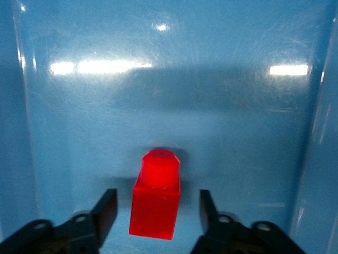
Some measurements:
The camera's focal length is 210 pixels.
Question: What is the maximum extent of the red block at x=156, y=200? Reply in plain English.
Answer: From one end to the other, the red block at x=156, y=200 is roughly 0.061 meters.

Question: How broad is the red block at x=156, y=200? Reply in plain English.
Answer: A grasp on the red block at x=156, y=200 requires a jaw opening of about 0.031 meters.

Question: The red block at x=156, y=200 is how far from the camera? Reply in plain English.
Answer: In camera coordinates, the red block at x=156, y=200 has a depth of 0.133 meters.

